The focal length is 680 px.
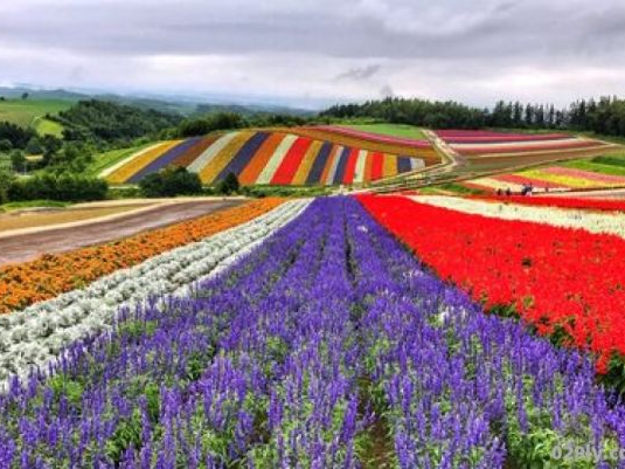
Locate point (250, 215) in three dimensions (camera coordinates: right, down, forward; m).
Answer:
(-3.62, -1.09, 39.70)

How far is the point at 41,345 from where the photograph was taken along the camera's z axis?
31.5ft

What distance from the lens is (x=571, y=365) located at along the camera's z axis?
6.61 metres

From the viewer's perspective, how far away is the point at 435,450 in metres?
4.73

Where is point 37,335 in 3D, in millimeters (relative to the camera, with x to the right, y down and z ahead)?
(-4336, 1587, 10680)

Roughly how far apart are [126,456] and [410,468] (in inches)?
77.2

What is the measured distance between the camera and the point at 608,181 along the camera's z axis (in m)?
71.6

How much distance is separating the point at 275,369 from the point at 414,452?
298cm

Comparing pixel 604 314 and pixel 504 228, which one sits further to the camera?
pixel 504 228

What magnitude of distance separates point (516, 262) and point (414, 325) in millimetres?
5913

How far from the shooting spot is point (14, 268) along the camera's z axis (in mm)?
17439

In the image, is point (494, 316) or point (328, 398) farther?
point (494, 316)

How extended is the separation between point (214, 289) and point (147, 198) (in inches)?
2550

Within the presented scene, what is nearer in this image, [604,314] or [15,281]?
[604,314]

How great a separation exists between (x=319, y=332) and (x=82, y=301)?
6.27 metres

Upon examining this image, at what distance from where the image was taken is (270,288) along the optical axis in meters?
13.4

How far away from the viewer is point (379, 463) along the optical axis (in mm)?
6159

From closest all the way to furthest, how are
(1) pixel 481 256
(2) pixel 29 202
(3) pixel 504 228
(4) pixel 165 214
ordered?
(1) pixel 481 256
(3) pixel 504 228
(4) pixel 165 214
(2) pixel 29 202

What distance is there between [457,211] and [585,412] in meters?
28.8

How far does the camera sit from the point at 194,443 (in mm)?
5080

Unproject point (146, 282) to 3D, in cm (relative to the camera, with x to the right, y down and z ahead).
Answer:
(-389, 112, 1589)

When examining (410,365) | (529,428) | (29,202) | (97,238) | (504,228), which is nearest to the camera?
(529,428)

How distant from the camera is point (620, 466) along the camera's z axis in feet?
13.8
